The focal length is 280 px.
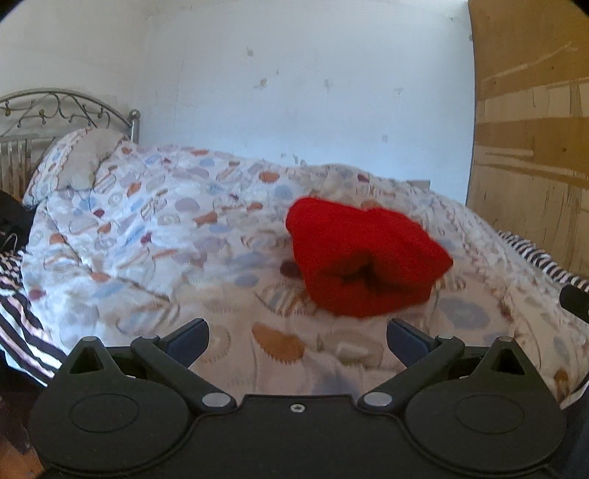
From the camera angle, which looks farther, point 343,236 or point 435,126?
point 435,126

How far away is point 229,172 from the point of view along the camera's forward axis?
2.609 ft

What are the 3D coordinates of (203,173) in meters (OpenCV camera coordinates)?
(-0.284, -0.245, 0.772)

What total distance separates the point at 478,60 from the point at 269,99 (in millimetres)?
1435

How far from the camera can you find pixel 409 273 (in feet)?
0.993

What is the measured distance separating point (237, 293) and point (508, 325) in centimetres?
33.3

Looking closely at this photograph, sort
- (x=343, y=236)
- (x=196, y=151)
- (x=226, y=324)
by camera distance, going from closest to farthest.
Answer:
(x=226, y=324)
(x=343, y=236)
(x=196, y=151)

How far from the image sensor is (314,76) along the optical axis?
1.426 m

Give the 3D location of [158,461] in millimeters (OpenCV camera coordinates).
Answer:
(-27, 40, 36)

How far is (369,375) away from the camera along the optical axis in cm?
22.6

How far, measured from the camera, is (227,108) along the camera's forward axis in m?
1.537

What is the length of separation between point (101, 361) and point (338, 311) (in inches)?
10.21

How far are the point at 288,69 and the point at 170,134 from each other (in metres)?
0.900

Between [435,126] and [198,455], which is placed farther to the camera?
[435,126]

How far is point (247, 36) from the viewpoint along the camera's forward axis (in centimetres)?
135.9

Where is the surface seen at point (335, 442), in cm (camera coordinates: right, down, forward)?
(0.8, 3.8, 4.6)

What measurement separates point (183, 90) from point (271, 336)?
1887mm

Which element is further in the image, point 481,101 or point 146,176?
point 481,101

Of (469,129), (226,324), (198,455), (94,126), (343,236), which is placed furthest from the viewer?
(469,129)

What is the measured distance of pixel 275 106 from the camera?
1513mm

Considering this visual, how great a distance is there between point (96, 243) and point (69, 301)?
302 millimetres

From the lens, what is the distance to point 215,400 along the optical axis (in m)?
0.059

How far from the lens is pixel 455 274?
0.411 meters
